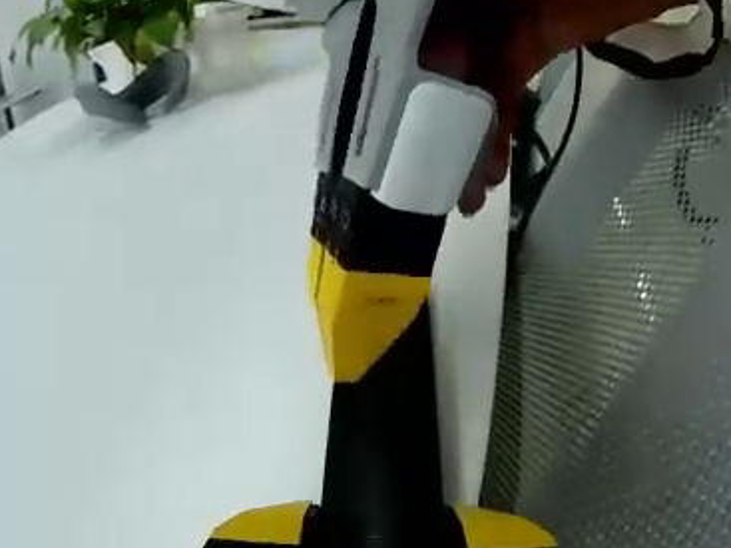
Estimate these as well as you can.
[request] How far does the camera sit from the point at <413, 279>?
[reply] 11.2 cm
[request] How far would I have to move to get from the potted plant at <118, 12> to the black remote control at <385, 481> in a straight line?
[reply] 65.3 cm
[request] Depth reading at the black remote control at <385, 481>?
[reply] 11.7 cm
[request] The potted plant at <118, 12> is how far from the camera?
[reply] 43.9 cm
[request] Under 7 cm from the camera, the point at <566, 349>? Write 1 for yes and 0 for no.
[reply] 0
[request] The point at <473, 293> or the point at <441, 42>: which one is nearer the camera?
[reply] the point at <441, 42>
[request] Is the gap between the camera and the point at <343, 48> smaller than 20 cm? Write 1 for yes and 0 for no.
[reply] 1
